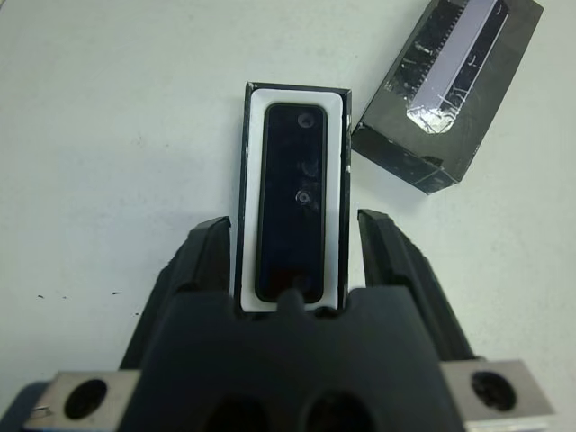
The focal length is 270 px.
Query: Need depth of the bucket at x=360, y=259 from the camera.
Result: I don't see any bucket in this image.
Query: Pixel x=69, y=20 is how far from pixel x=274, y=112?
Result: 13.1cm
